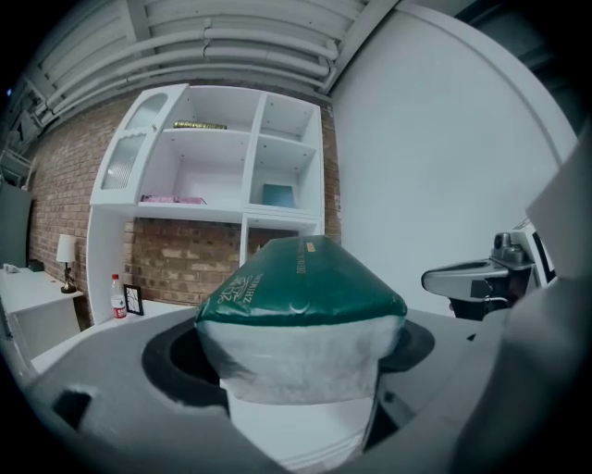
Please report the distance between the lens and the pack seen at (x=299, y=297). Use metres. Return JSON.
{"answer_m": 0.066}
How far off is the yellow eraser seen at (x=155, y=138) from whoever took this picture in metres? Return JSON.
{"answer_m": null}
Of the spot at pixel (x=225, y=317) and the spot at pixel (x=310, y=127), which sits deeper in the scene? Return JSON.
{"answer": "spot at pixel (x=310, y=127)"}
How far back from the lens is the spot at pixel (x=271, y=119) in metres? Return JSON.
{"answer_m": 0.673}
